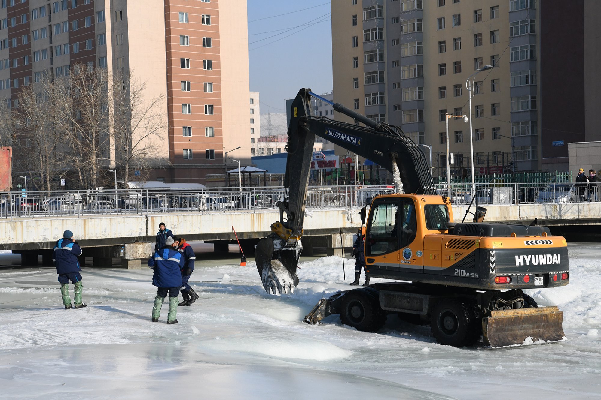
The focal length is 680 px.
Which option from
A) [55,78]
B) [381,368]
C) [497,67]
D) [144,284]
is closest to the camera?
[381,368]

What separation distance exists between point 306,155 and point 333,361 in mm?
6856

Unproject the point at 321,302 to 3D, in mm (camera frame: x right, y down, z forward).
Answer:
(422, 2033, 13523)

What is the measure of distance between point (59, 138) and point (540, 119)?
137 feet

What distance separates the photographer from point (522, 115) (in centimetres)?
6294

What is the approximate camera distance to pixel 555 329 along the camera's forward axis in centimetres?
1205

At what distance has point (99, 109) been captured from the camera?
49.7 metres

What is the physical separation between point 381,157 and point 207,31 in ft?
218

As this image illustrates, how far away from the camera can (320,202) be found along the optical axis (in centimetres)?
3044

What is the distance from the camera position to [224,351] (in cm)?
1032

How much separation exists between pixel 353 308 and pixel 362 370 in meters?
3.48

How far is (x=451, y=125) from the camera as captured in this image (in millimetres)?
68562

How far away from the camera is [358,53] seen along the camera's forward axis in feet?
260

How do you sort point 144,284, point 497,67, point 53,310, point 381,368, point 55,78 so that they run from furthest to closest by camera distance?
1. point 497,67
2. point 55,78
3. point 144,284
4. point 53,310
5. point 381,368

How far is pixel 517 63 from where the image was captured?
63.1 meters

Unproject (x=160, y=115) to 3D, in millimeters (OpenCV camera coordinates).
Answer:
(-14521, -8753, 70688)

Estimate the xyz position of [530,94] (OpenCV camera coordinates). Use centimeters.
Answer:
(2115, -974, 6256)

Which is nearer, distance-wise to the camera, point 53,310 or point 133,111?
point 53,310

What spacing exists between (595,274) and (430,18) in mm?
55070

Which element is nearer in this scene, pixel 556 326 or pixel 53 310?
pixel 556 326

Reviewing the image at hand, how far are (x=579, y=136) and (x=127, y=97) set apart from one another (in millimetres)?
39910

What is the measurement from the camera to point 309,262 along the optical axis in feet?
89.2
